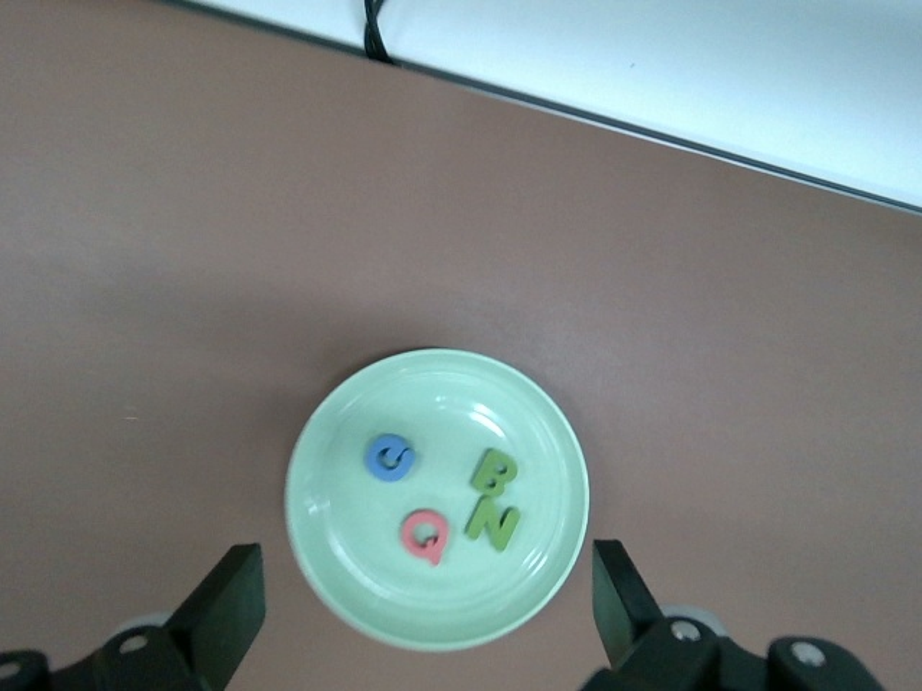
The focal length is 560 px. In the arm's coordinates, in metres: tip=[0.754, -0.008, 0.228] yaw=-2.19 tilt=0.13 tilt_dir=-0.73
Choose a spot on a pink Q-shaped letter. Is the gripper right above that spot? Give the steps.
Pink Q-shaped letter: at (430, 550)
Going straight down, the gripper lands at: (441, 438)
Error right in the picture ≈ -0.010 m
Error up in the picture ≈ -0.077 m
Picture right, in the arm's axes = (cos(yaw), sin(yaw)) = (cos(-2.19), sin(-2.19)) = (-0.580, -0.814)
Picture up, in the arm's axes = (-sin(yaw), cos(yaw)) = (0.814, -0.580)
Move = error right · picture right + error up · picture up = -0.010 · (-0.580, -0.814) + (-0.077) · (0.814, -0.580) = (-0.057, 0.053) m
Goal = tip + move = (0.754, -0.008) + (-0.057, 0.053) = (0.697, 0.045) m
Distance to move = √((-0.057)² + 0.053²) = 0.078 m
Lined up (within 0.02 m)? 0.078 ≥ 0.02, so no
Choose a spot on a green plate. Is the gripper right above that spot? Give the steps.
Green plate: at (476, 421)
Going straight down, the gripper lands at: (441, 438)
Error right in the picture ≈ 0.023 m
Error up in the picture ≈ 0.012 m
Picture right, in the arm's axes = (cos(yaw), sin(yaw)) = (cos(-2.19), sin(-2.19)) = (-0.580, -0.814)
Picture up, in the arm's axes = (-sin(yaw), cos(yaw)) = (0.814, -0.580)
Move = error right · picture right + error up · picture up = 0.023 · (-0.580, -0.814) + 0.012 · (0.814, -0.580) = (-0.004, -0.026) m
Goal = tip + move = (0.754, -0.008) + (-0.004, -0.026) = (0.750, -0.034) m
Distance to move = √((-0.004)² + (-0.026)²) = 0.026 m
Lined up (within 0.02 m)? 0.026 ≥ 0.02, so no
